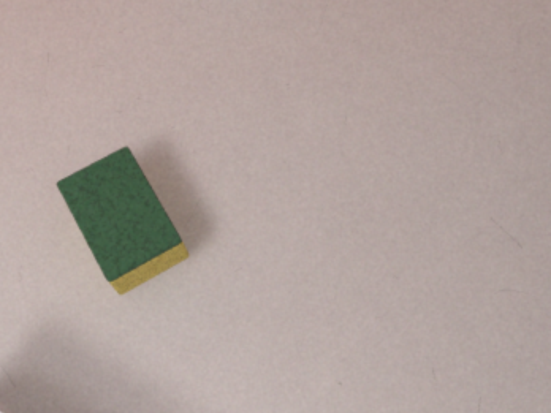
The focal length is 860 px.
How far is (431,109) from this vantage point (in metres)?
0.68

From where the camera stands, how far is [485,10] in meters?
0.71

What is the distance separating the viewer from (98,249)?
2.021ft

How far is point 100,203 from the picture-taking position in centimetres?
63.0

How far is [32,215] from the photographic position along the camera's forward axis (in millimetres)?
672

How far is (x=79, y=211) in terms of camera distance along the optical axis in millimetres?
629
